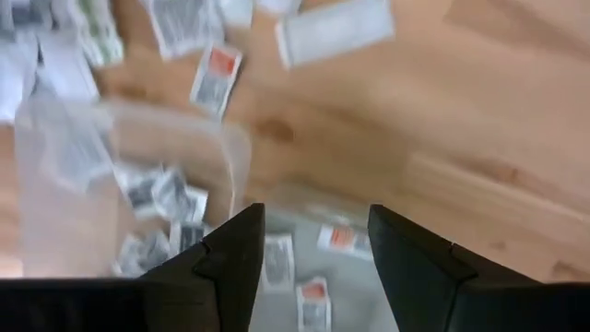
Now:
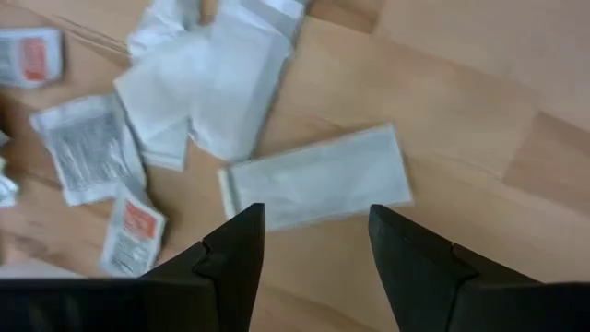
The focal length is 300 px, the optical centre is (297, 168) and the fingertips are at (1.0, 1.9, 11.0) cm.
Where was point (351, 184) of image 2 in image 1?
[360, 27]
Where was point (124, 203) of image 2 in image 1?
[210, 51]
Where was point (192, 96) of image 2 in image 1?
out of view
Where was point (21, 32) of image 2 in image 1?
out of view
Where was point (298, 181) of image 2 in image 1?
[330, 27]
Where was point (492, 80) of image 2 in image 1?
out of view
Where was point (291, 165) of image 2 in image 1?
[326, 17]
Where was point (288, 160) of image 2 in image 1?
[324, 13]
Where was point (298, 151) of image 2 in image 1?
[330, 7]
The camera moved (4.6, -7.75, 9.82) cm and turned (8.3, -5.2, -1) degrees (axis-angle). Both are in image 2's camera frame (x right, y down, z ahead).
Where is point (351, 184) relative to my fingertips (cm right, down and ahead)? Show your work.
Same point in image 1: (360, 27)
Lens distortion: small
Without the rotation = (360, 27) rotated by (-8.3, 5.2, 1) degrees = (387, 76)
Disparity in y = 76 - 184 = -108 px
Pixels from centre = 76 - 168 = -92 px
Depth = (focal length * move down - pixels from centre * move ahead) / disparity = (300 * (-7.75) - (-92) * 9.82) / (-108) = (-2325 - (-903.44)) / (-108) = -1421.56 / (-108) = 13.2 cm
Right of the camera = (x - centre x) * depth / focal length = (351 - 297) * 13.2 / 300 = 2.4 cm
Down from the camera = (y - centre y) * depth / focal length = (184 - 168) * 13.2 / 300 = 0.7 cm
Offset = (right, down, depth) - fingertips = (2.4, 0.7, 13.2) - (1.0, 1.9, 11.0) = (1.4, -1.2, 2.2) cm
Between the fingers? no
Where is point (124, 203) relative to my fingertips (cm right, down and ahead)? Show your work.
Same point in image 1: (210, 51)
Lens distortion: small
Without the rotation = (210, 51) rotated by (-8.3, 5.2, 1) degrees = (244, 99)
Disparity in x = 244 - 124 = 120 px
Pixels from centre = 244 - 297 = -53 px
Depth = (focal length * move right - pixels from centre * move ahead) / disparity = (300 * 4.6 - (-53) * 9.82) / 120 = (1380 - (-520.46)) / 120 = 1900.46 / 120 = 15.8 cm
Right of the camera = (x - centre x) * depth / focal length = (124 - 297) * 15.8 / 300 = -9.1 cm
Down from the camera = (y - centre y) * depth / focal length = (203 - 168) * 15.8 / 300 = 1.8 cm
Offset = (right, down, depth) - fingertips = (-9.1, 1.8, 15.8) - (1.0, 1.9, 11.0) = (-10.1, -0.1, 4.8) cm
Between the fingers? no
